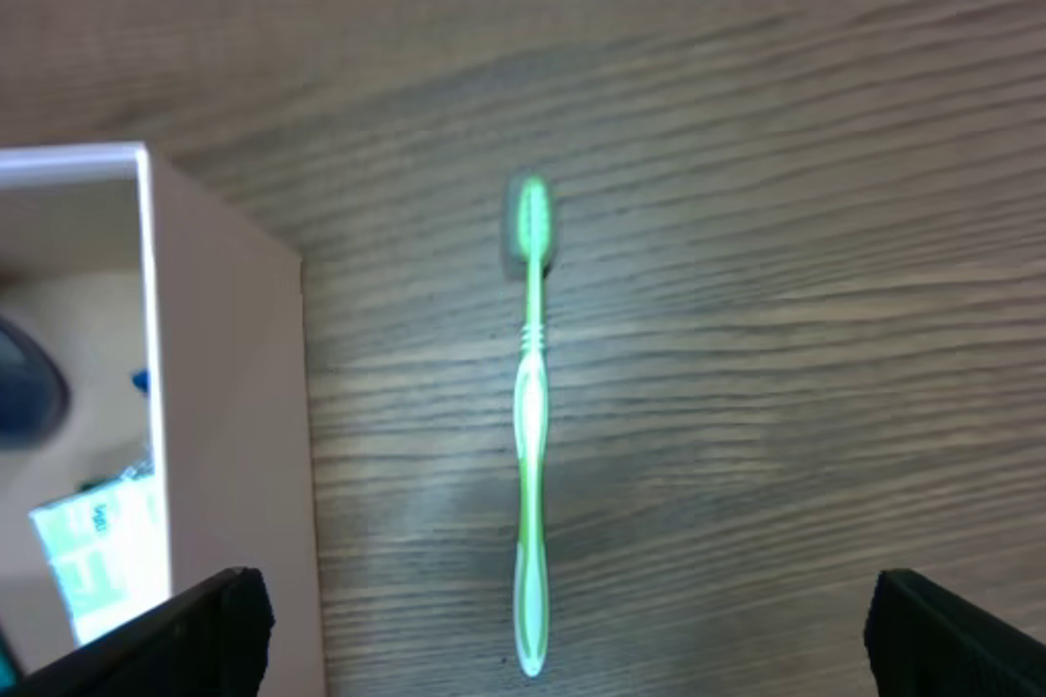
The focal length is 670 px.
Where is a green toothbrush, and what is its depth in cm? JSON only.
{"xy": [530, 234], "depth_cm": 24.8}
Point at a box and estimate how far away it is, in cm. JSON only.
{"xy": [70, 236], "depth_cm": 21.3}
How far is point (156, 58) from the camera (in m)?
0.272
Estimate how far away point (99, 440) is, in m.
0.254
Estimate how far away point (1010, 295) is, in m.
0.270
